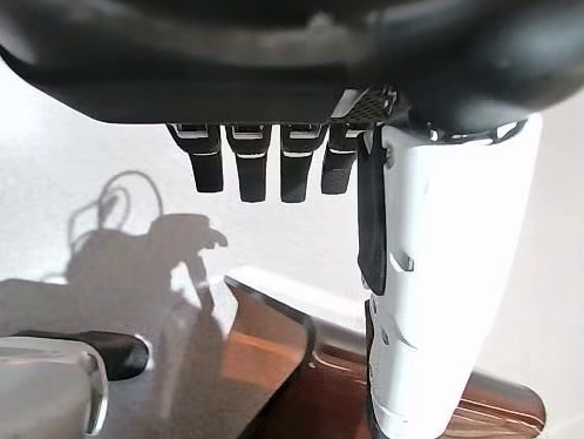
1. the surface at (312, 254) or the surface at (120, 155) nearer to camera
the surface at (120, 155)
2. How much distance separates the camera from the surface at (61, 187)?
around 21.1 inches
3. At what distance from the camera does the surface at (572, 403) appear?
around 35.5 inches
